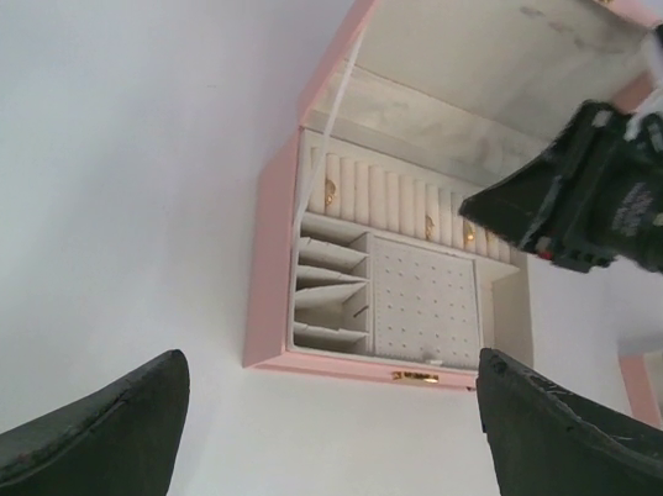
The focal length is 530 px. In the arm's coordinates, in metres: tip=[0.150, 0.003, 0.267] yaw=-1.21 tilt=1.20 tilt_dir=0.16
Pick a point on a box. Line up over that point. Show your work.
Box: at (452, 83)
Going straight down, the gripper lands at: (160, 413)
Error right in the picture ≈ 0.159 m
Error up in the picture ≈ 0.233 m
Picture right, in the arm's axes = (cos(yaw), sin(yaw)) = (cos(-1.21), sin(-1.21)) = (0.353, -0.936)
Picture up, in the arm's axes = (-sin(yaw), cos(yaw)) = (0.936, 0.353)
Move = error right × picture right + error up × picture up = 0.159 × (0.353, -0.936) + 0.233 × (0.936, 0.353) = (0.274, -0.067) m
Goal = tip + move = (0.150, 0.003) + (0.274, -0.067) = (0.424, -0.064) m
Length of the move = √(0.274² + (-0.067)²) = 0.282 m
Lined up before moving (within 0.02 m)? 0.282 ≥ 0.02, so no
